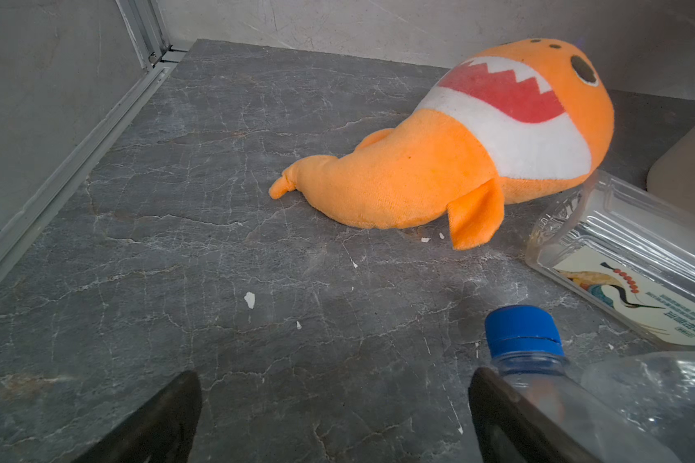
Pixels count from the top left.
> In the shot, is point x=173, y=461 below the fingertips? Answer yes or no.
Yes
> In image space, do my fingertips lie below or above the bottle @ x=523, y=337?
Below
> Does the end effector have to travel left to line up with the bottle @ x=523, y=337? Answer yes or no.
No
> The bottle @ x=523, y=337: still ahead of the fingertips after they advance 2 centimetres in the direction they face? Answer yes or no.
Yes
